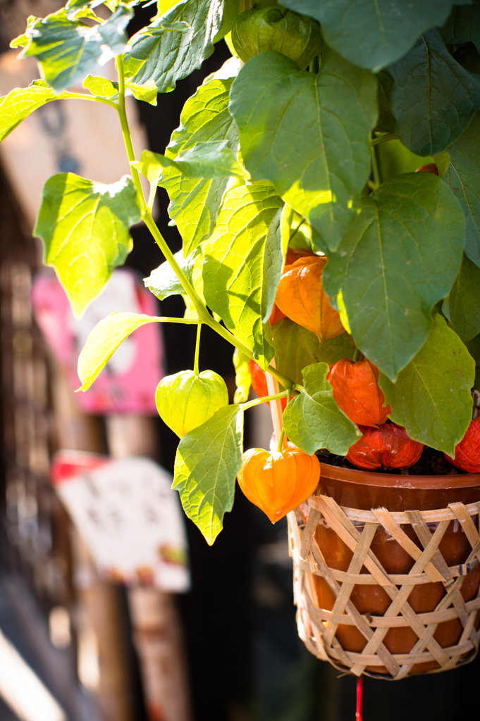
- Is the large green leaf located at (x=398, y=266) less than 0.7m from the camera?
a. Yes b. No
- a.
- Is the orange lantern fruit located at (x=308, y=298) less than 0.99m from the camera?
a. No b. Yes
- b.
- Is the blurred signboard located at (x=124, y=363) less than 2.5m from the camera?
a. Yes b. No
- a.
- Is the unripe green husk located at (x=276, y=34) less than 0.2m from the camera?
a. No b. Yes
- a.
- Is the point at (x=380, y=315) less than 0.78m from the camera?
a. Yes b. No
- a.
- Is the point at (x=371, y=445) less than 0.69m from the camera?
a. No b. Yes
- b.
